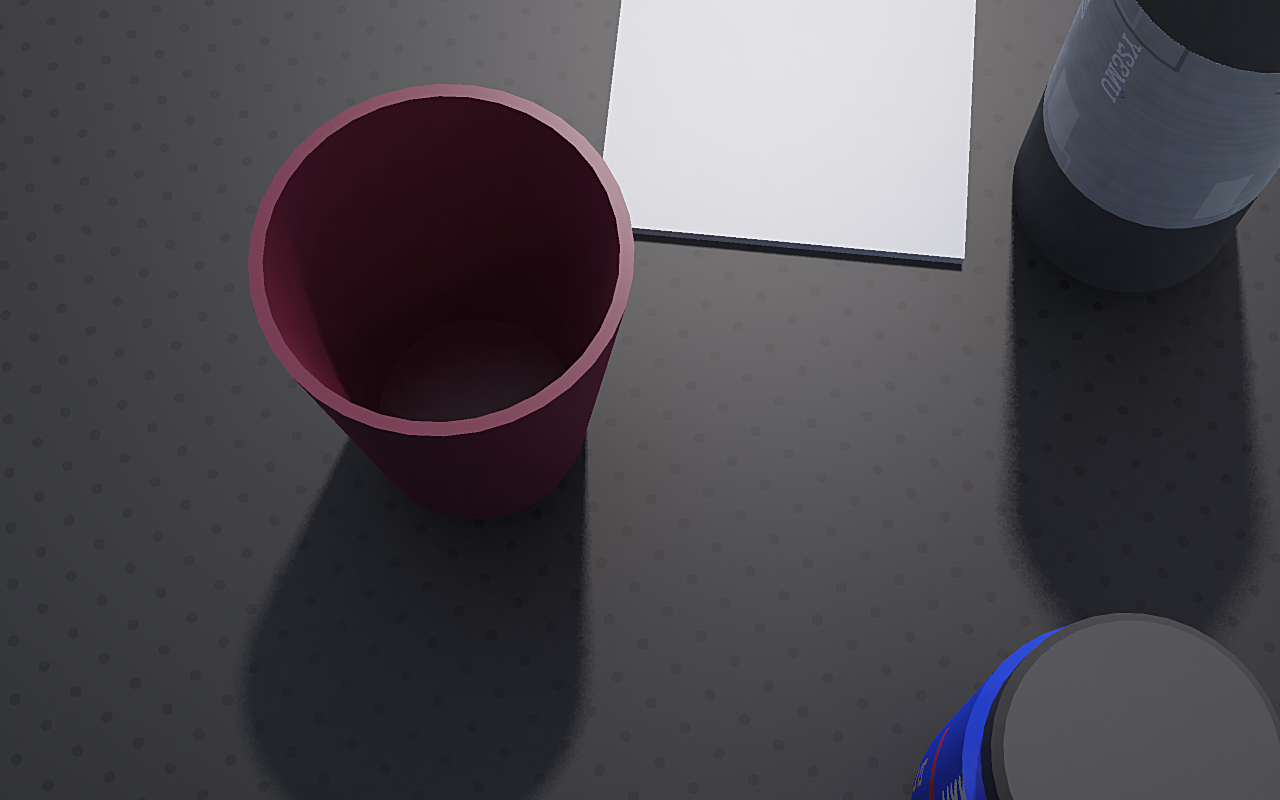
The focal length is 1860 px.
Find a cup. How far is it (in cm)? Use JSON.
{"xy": [447, 288], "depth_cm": 47.0}
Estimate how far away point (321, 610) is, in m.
0.463
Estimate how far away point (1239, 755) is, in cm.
35.3
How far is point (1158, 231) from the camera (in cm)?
45.9
